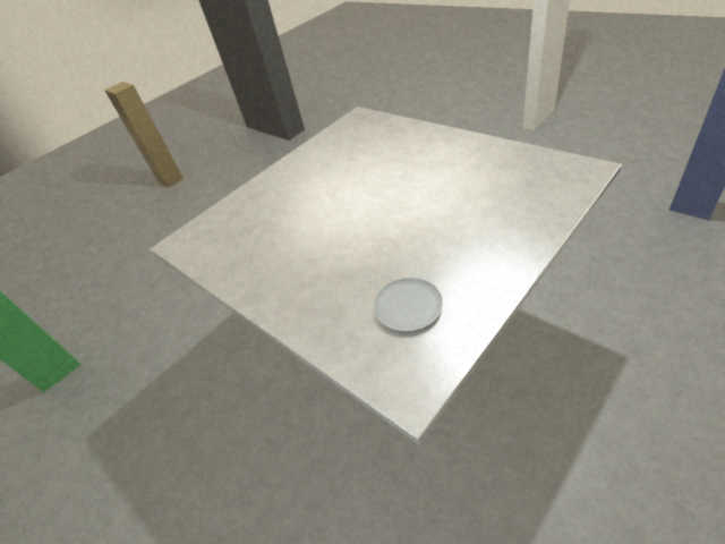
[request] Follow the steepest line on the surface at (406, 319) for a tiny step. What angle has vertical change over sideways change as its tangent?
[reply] 0°
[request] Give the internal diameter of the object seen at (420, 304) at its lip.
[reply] 17.9cm
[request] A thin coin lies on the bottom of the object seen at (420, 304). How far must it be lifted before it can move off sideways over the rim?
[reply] 1.1cm
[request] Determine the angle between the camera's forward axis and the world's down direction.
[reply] 46°
